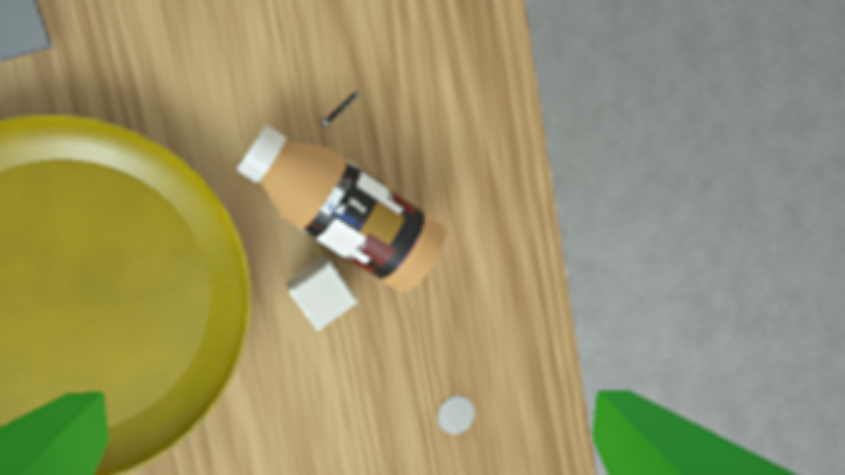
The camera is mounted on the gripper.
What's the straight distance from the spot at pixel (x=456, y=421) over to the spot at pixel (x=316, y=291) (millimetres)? 137 mm
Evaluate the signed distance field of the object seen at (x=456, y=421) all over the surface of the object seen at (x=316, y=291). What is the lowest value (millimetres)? 97 mm
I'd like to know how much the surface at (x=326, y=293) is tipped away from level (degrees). 0 degrees
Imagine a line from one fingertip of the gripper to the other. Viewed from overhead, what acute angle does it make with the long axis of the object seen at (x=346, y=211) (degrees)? 33 degrees
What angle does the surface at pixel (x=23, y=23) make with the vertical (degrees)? 89 degrees
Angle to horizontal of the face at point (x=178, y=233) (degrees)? 1 degree
